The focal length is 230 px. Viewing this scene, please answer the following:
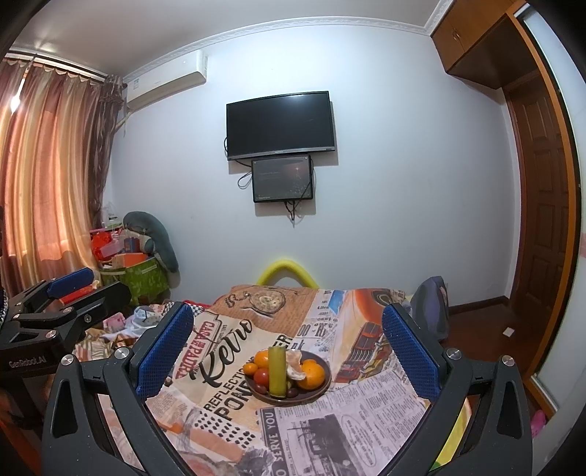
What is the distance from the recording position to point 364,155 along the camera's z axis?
4.529ft

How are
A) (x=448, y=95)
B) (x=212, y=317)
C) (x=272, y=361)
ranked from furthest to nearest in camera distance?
1. (x=448, y=95)
2. (x=212, y=317)
3. (x=272, y=361)

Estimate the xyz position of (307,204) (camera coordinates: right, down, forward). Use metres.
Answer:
(0.138, -0.255, 1.498)

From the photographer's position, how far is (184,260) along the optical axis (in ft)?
5.576

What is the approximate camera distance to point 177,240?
5.503 ft

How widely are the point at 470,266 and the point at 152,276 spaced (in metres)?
2.537

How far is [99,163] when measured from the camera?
1447mm

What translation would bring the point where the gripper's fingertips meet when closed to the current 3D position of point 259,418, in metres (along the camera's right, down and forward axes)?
(-0.051, 0.296, 0.203)

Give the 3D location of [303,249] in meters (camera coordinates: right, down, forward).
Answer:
(0.117, 0.050, 1.557)

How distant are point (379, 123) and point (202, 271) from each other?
172.4cm

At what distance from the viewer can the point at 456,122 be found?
1.202 metres

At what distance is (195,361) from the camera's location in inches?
19.31

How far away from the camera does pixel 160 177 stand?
1.612 m

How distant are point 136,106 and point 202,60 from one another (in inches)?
31.64

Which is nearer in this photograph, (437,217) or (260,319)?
(260,319)

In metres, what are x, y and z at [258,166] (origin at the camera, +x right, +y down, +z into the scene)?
(-0.183, -0.498, 1.419)

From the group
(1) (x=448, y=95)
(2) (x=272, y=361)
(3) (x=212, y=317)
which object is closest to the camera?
(2) (x=272, y=361)

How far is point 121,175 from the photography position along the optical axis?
1.669m

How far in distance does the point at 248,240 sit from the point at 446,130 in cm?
173.2

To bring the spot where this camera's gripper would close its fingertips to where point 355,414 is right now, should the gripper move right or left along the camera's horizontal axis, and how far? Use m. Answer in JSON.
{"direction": "right", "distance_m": 0.130}

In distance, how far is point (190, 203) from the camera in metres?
1.611

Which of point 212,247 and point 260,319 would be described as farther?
point 212,247

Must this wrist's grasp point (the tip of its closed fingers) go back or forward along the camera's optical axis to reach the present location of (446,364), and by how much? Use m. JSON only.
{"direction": "back", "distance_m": 0.070}

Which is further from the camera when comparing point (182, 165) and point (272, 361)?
point (182, 165)

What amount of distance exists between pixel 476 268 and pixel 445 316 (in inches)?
23.30

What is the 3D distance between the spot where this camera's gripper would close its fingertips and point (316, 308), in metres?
0.656

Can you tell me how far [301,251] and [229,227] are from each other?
0.540 metres
